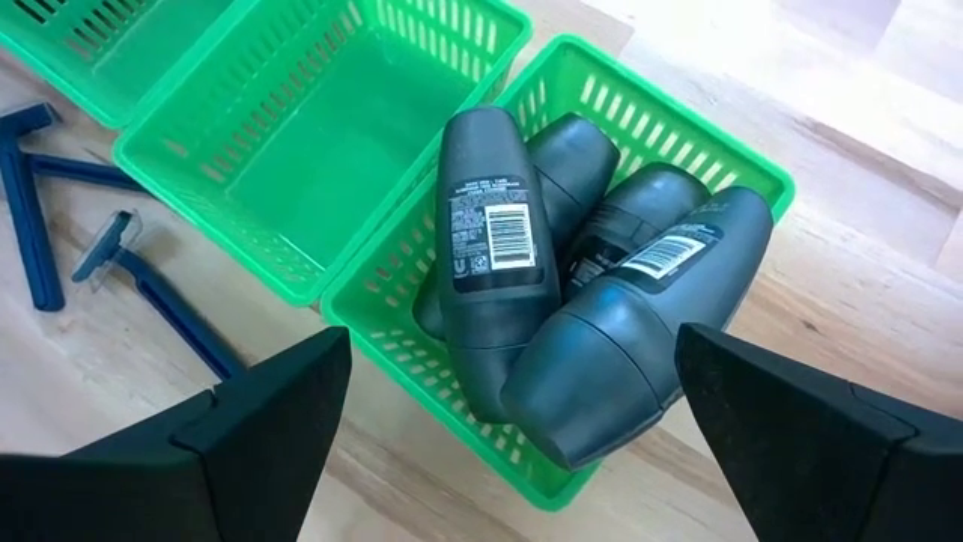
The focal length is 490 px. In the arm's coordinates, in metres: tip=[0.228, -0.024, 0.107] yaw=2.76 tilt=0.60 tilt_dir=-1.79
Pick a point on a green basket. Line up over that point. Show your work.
Green basket: pixel (402, 319)
Where the gripper would land: (530, 361)
Gap right in the picture ≈ -0.058 m
Gap up in the picture ≈ 0.022 m
Picture right, in the arm's axes = (cos(yaw), sin(yaw)) = (cos(2.76), sin(2.76)) = (-0.928, 0.372)
Picture up, in the arm's axes = (-sin(yaw), cos(yaw)) = (-0.372, -0.928)
Move = gap right · picture right + gap up · picture up = -0.058 · (-0.928, 0.372) + 0.022 · (-0.372, -0.928) = (0.046, -0.042) m
New position = tip + move = (0.228, -0.024) + (0.046, -0.042) = (0.274, -0.066) m
Distance to move = √(0.046² + (-0.042)²) = 0.062 m
Lined up to begin with (within 0.02 m)? 0.062 ≥ 0.02, so no
